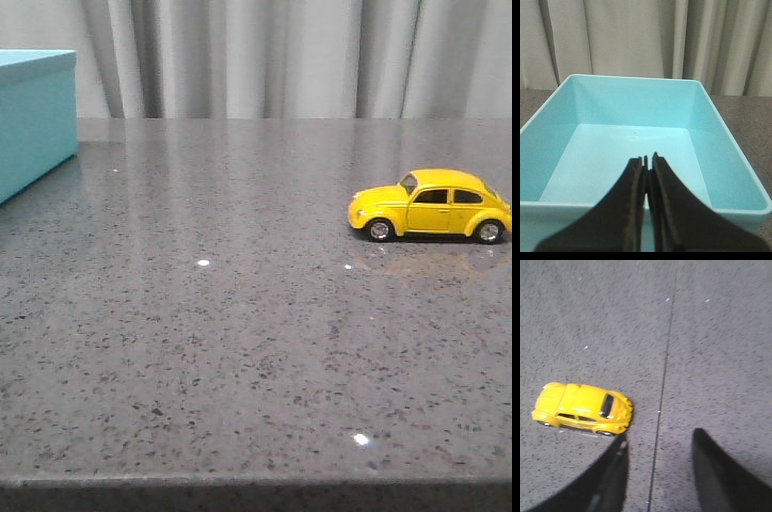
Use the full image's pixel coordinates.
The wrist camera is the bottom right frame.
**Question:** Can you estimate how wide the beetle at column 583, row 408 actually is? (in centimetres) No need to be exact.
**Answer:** I'd estimate 5 centimetres.

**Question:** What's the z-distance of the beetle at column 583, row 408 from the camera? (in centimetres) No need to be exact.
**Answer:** Approximately 26 centimetres.

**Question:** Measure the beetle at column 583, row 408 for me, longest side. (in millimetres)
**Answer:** 106 millimetres.

